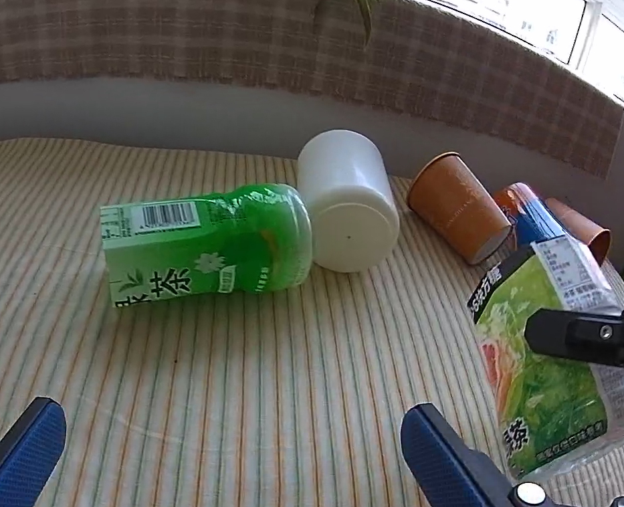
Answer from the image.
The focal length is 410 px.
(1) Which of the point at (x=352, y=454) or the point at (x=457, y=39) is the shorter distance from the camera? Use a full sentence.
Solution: Comparing how far the point at (x=352, y=454) and the point at (x=457, y=39) are from the camera, the nearer is the point at (x=352, y=454).
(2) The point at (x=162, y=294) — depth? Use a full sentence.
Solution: The point at (x=162, y=294) has a depth from the camera of 21.1 cm.
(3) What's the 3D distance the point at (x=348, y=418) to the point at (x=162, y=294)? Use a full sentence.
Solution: Taking depth into account, the point at (x=348, y=418) and the point at (x=162, y=294) are 12.1 cm apart.
